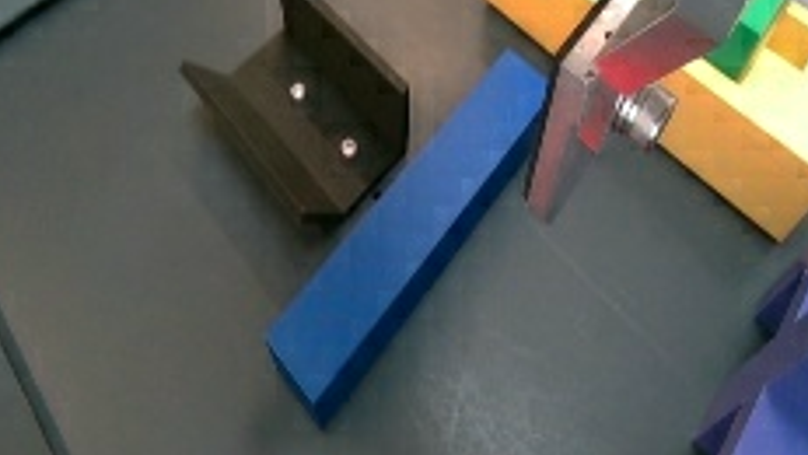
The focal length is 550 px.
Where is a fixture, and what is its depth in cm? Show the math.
Position in the image: (302, 120)
Opposite edges: (253, 54), (379, 180)
Size in pixels = √((379 − 253)² + (180 − 54)²) = 178 px
Actual size ≈ 11.9 cm
Distance = focal length × actual size / size in pixels = 550 × 11.9 / 178 = 36.8 cm
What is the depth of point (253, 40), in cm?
40.1
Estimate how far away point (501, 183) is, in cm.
33.5
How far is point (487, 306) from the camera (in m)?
0.31
